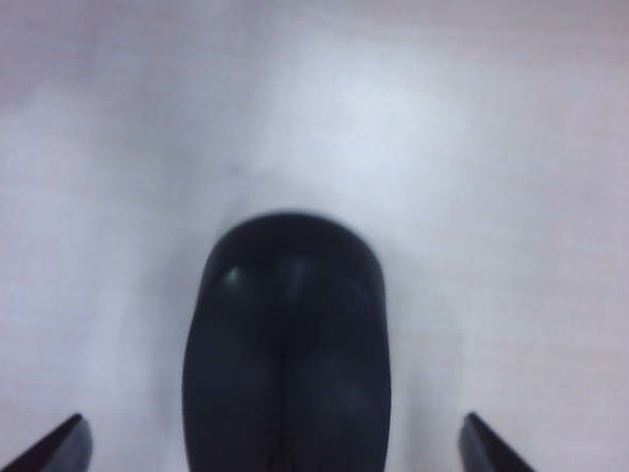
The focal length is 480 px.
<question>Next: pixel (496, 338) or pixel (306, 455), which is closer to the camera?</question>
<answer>Pixel (306, 455), it seems.</answer>
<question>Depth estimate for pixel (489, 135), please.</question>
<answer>I'd say 164 mm.</answer>
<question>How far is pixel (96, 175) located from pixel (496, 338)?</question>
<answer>approx 151 mm</answer>
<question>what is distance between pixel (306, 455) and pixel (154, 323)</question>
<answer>Straight line: 70 mm.</answer>
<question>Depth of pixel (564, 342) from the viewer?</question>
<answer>Roughly 162 mm.</answer>
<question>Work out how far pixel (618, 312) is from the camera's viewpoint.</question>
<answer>Estimated at 161 mm.</answer>
